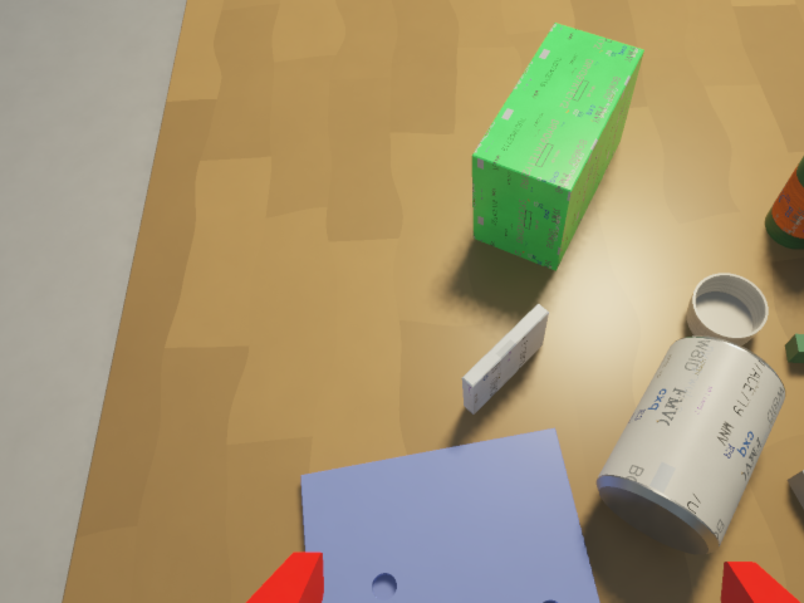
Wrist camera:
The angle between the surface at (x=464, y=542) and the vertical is 90°.
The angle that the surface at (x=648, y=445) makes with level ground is 37°.
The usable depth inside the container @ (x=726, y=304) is 2.1 cm.
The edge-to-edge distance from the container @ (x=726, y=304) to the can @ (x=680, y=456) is 2.9 cm.
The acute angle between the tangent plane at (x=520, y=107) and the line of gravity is 90°.
